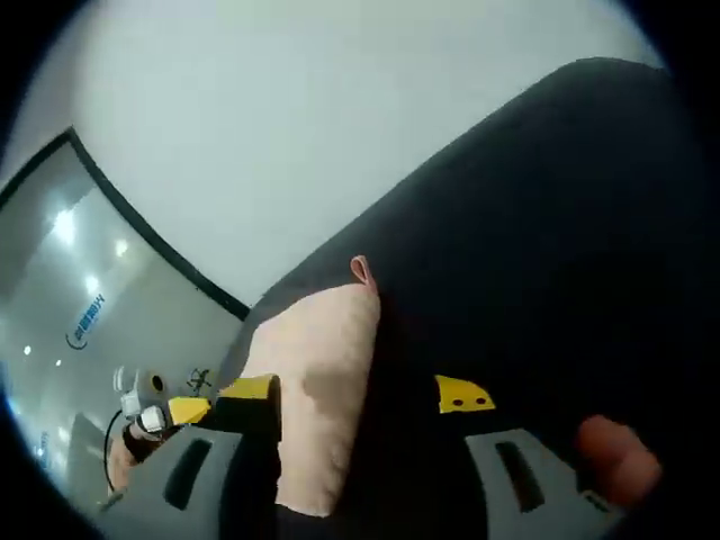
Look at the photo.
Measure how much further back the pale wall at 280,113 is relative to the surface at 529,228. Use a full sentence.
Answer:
Depth-wise, the pale wall at 280,113 exceeds the surface at 529,228 by 23.7cm.
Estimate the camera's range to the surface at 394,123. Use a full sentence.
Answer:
Relative to the camera, the surface at 394,123 sits at a depth of 34.7cm.
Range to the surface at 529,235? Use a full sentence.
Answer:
The estimated depth of the surface at 529,235 from the camera is 11.9cm.
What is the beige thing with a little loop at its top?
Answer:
It looks like a piece of padded fabric, perhaps a pot holder or a cloth pouch.
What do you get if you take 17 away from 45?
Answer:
Taking 17 away from 45 leaves 28.
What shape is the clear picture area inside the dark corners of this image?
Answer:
It is roughly circular, as if seen through a fisheye lens.
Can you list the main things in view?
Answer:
I can see a beige fabric item with a loop, a large black surface, a pale wall, a dark-framed glossy panel with reflections, and grey and yellow gripper jaws.
